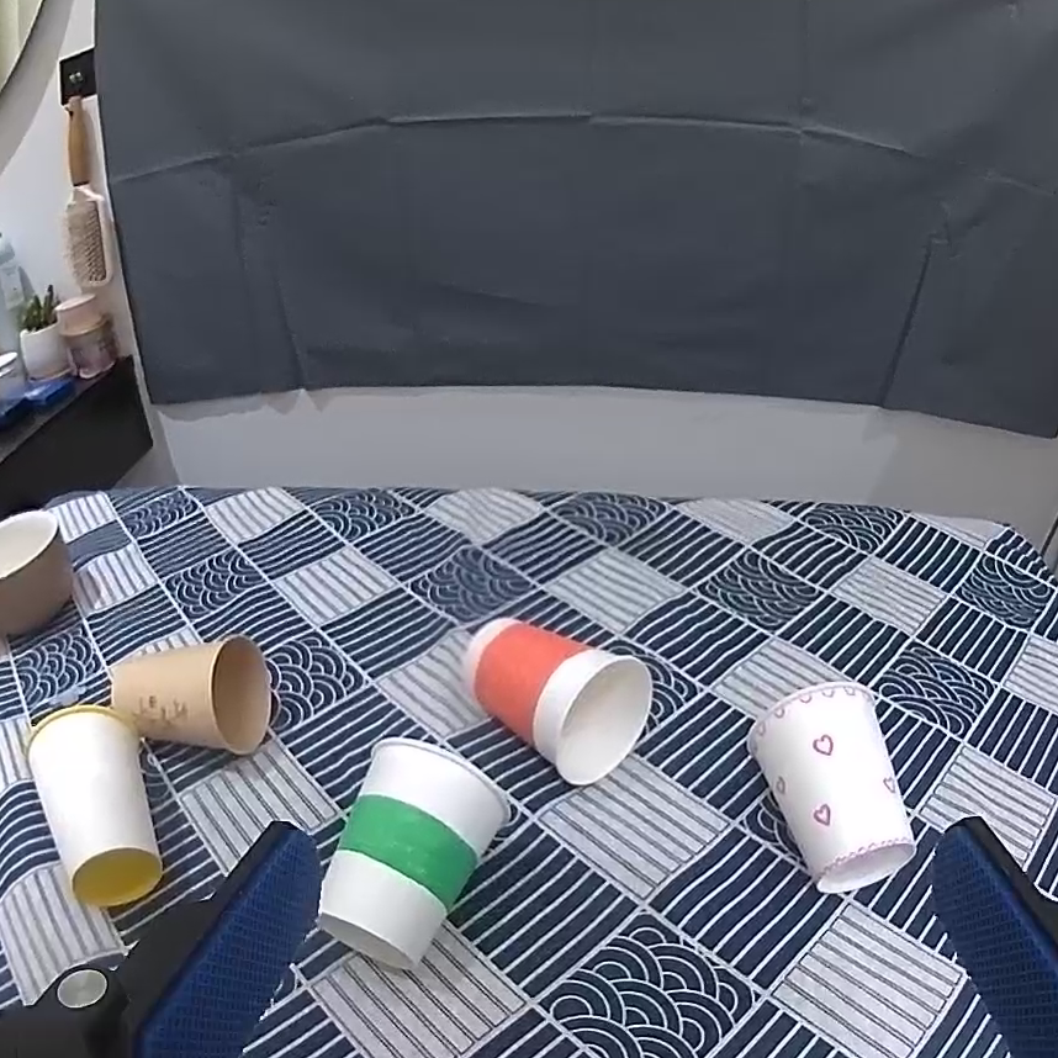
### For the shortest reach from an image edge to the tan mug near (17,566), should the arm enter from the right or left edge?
Left.

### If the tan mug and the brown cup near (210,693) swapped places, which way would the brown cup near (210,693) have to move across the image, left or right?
Left.

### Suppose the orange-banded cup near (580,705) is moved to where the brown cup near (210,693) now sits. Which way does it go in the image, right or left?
Left.

